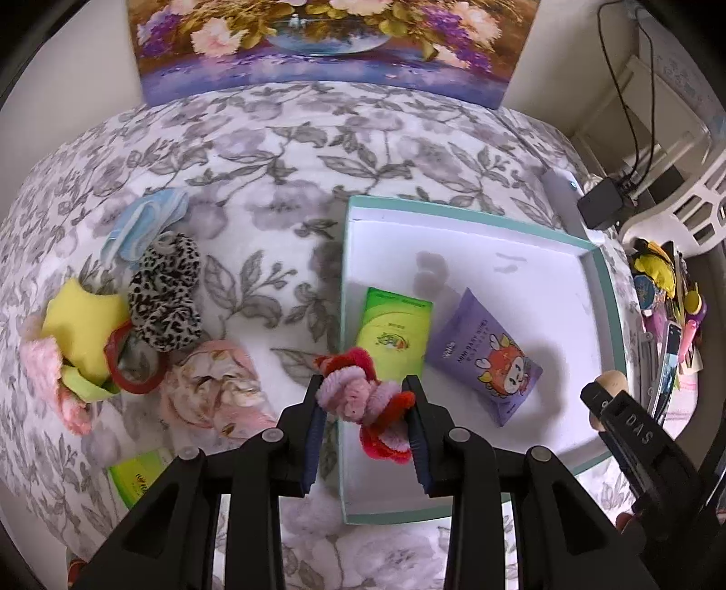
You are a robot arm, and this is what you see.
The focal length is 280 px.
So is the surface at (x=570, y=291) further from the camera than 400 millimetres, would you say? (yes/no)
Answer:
no
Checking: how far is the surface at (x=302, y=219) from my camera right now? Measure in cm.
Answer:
around 22.6 centimetres
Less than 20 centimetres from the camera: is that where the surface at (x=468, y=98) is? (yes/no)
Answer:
no
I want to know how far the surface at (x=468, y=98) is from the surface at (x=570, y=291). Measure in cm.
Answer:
around 33.1 centimetres
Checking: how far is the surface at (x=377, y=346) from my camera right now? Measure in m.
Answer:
around 0.175 metres
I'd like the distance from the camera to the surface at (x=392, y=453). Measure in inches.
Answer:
around 4.1 inches
